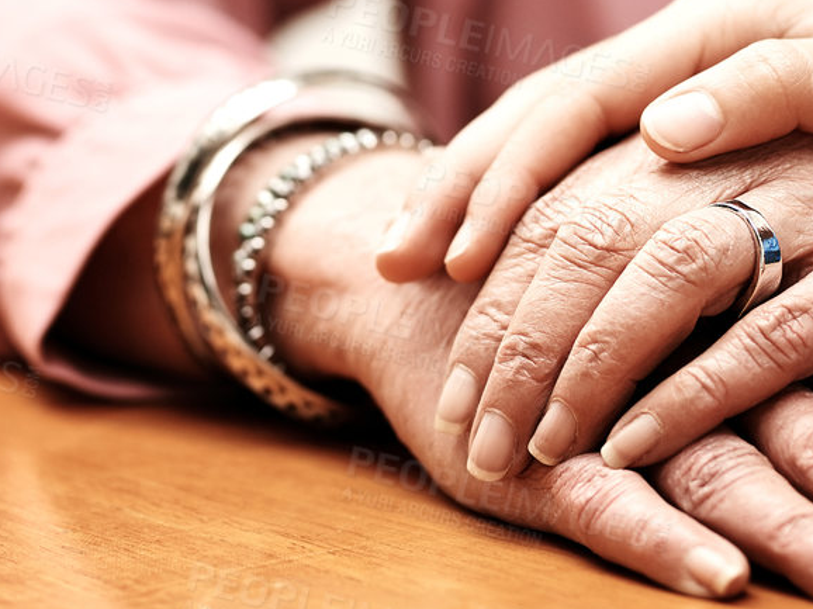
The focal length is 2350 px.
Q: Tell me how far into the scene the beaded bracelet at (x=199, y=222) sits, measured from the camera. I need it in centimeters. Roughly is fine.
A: 51 centimeters or so.
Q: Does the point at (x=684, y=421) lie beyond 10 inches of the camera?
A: yep
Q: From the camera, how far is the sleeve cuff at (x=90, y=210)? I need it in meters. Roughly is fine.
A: Its depth is about 0.54 meters.
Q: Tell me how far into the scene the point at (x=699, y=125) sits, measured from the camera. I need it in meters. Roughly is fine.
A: 0.46 meters or so.
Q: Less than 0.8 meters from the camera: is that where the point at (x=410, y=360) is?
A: yep
